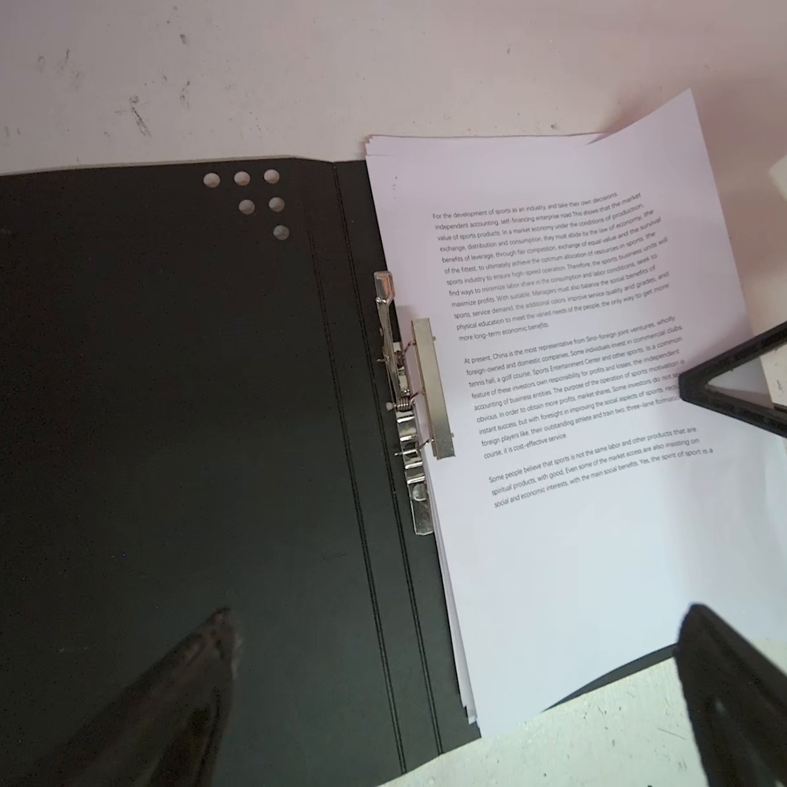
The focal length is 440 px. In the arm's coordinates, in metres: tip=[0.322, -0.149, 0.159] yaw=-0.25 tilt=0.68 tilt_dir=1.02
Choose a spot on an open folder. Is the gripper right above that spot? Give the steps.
Open folder: pixel (96, 408)
Where the gripper would land: (387, 540)
Error right in the image: about -0.140 m
Error up in the image: about 0.061 m
Image right, in the arm's axes = (cos(yaw), sin(yaw)) = (cos(-0.25), sin(-0.25)) = (0.969, -0.247)
Image up, in the arm's axes = (-sin(yaw), cos(yaw)) = (0.247, 0.969)
Move = error right * image right + error up * image up = -0.140 * (0.969, -0.247) + 0.061 * (0.247, 0.969) = (-0.121, 0.094) m
New position = tip + move = (0.322, -0.149) + (-0.121, 0.094) = (0.201, -0.055) m
Length of the move = sqrt((-0.121)^2 + 0.094^2) = 0.153 m
Lined up (within 0.02 m)? 0.153 >= 0.02, so no
